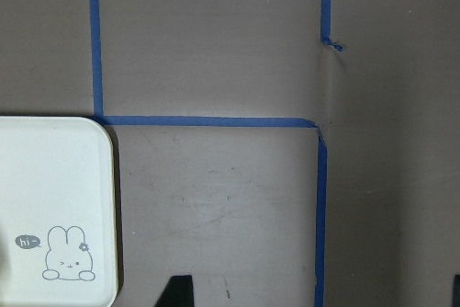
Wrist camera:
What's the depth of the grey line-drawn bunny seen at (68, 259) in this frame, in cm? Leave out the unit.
47.7

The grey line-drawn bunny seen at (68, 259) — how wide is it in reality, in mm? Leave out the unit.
49

